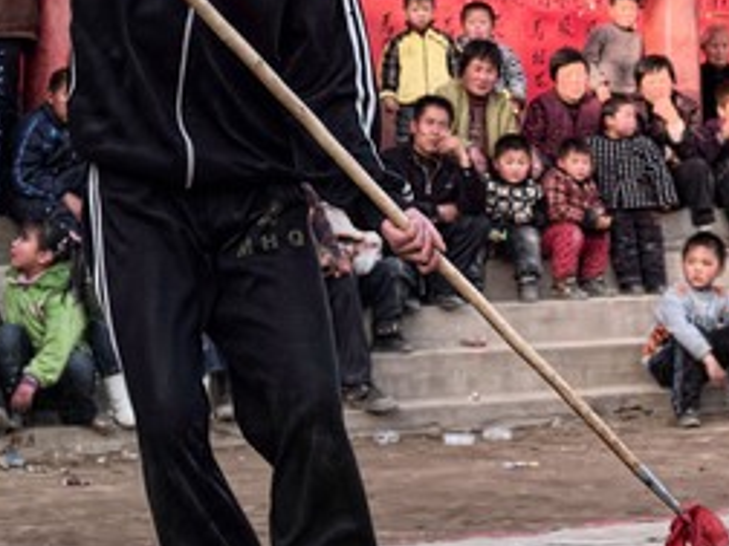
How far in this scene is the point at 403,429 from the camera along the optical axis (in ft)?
36.4

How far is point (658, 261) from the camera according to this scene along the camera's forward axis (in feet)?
40.9

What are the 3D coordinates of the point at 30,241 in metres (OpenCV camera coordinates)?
(-1.46, -0.14, 10.16)

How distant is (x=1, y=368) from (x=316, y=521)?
6.19 meters

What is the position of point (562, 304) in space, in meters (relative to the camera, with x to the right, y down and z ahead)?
(1.05, 0.17, 12.11)

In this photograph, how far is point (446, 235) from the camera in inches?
463

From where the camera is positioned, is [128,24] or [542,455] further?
[542,455]

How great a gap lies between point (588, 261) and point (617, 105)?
2.96 ft

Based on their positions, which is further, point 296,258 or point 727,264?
point 727,264

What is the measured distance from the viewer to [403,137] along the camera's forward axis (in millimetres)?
12169

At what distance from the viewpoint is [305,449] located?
411 cm

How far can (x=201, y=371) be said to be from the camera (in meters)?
4.14

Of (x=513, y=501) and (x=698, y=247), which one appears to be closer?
(x=513, y=501)

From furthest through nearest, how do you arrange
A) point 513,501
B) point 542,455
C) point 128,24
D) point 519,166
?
point 519,166, point 542,455, point 513,501, point 128,24

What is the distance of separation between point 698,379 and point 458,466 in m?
2.28

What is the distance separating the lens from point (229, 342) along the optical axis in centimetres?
422

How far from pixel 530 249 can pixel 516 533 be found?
199 inches

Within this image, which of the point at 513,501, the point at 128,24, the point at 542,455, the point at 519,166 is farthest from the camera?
the point at 519,166

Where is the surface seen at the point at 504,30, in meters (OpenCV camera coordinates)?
(0.92, -1.60, 14.95)

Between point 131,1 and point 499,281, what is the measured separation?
27.6 feet

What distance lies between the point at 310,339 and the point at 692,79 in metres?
9.89

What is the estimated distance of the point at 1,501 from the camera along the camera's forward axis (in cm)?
869

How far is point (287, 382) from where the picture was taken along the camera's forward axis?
4.12 m
